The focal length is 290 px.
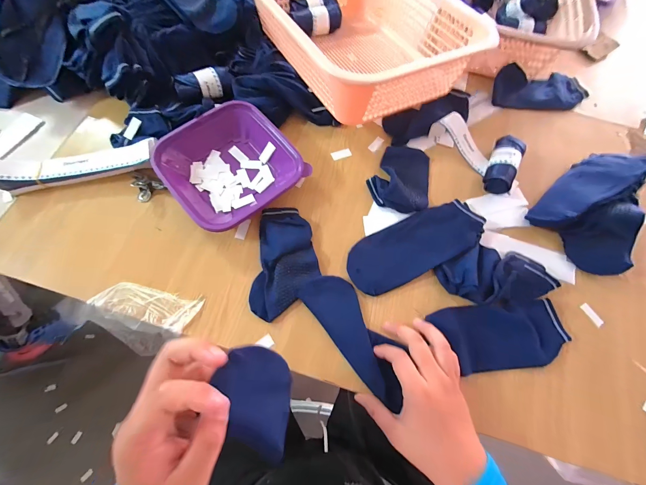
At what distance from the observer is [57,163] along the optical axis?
431 millimetres

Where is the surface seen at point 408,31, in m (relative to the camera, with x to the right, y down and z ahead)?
(0.173, -0.427, 0.584)

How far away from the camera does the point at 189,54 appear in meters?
0.495

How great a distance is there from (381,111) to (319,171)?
0.134 meters

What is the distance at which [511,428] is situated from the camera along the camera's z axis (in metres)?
0.365

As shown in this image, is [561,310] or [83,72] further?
[83,72]

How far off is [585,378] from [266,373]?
41.9cm

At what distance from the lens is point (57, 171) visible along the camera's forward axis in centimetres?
43.3

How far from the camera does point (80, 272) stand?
419 mm

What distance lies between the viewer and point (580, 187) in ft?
1.474

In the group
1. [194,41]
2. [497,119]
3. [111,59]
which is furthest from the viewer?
[497,119]

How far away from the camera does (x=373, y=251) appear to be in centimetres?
41.8

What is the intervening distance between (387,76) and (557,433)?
50.8 cm

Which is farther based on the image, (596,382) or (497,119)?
(497,119)

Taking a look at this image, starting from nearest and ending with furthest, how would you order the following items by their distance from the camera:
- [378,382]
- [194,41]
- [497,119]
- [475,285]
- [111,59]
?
[378,382] → [475,285] → [111,59] → [194,41] → [497,119]

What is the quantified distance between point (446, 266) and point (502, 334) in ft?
0.377

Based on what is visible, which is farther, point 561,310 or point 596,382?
point 561,310

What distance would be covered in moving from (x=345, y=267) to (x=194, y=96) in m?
0.373

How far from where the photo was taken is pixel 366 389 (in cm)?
36.5

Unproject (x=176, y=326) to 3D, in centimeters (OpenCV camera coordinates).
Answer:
(-19.4, 11.2, 38.5)

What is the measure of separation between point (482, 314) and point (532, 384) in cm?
10.5

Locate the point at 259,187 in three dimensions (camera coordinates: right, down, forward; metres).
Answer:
(-0.102, -0.088, 0.465)

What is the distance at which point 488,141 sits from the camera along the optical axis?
20.98 inches
